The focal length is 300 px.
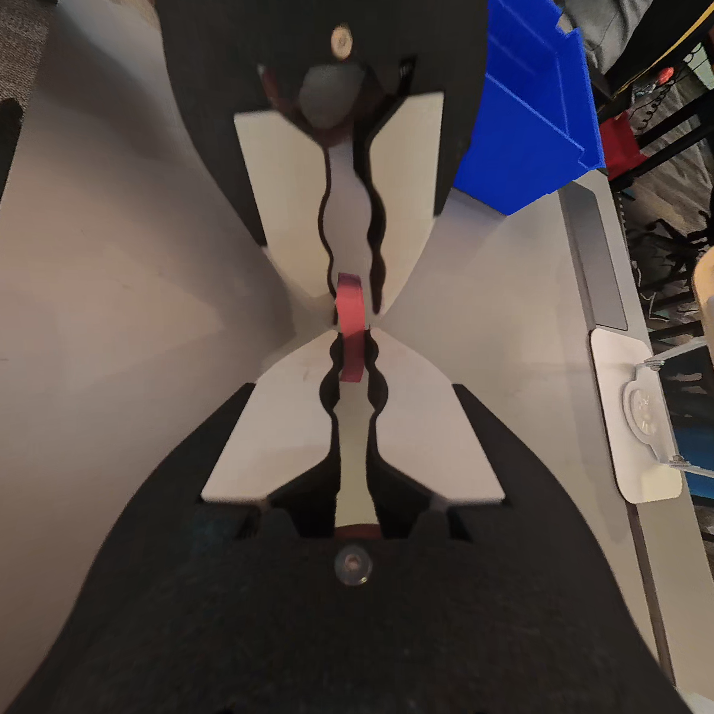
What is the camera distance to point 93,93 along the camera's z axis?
0.665ft

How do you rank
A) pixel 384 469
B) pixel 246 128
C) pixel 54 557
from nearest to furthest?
pixel 384 469 → pixel 246 128 → pixel 54 557

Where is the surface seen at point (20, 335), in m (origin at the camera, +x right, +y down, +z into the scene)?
(-0.180, -0.011, 0.160)

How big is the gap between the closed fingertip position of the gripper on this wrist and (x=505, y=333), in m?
0.257

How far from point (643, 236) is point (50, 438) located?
321.6cm

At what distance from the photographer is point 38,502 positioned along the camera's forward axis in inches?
5.87

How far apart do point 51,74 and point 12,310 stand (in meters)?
0.162

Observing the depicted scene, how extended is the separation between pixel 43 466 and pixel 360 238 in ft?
0.864

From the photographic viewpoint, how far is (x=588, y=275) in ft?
1.477

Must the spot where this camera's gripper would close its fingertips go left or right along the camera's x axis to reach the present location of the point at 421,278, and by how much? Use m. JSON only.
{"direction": "right", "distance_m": 0.065}

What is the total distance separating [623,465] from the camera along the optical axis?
0.373m

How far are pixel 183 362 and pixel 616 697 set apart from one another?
0.700 feet

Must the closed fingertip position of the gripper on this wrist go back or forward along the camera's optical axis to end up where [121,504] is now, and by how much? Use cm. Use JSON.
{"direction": "forward", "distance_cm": 1.9}

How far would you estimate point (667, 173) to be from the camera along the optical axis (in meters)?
3.055

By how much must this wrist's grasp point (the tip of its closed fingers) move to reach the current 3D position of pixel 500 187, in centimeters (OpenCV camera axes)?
(16.6, -18.5, 20.1)

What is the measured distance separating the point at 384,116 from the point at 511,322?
0.301 metres

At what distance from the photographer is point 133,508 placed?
0.198ft

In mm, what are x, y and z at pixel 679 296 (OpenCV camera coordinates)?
(2023, -381, 1877)

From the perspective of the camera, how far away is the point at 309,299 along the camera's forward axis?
13.8 centimetres

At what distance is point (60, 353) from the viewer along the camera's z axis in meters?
0.166

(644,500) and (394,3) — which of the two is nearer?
(394,3)

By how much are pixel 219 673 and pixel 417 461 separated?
48mm

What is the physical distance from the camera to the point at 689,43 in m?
0.901

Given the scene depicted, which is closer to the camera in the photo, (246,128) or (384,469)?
(384,469)

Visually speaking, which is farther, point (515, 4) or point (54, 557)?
point (515, 4)

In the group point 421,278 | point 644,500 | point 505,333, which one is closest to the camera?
point 421,278

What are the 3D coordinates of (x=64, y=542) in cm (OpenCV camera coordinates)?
(-14.6, 9.3, 15.0)
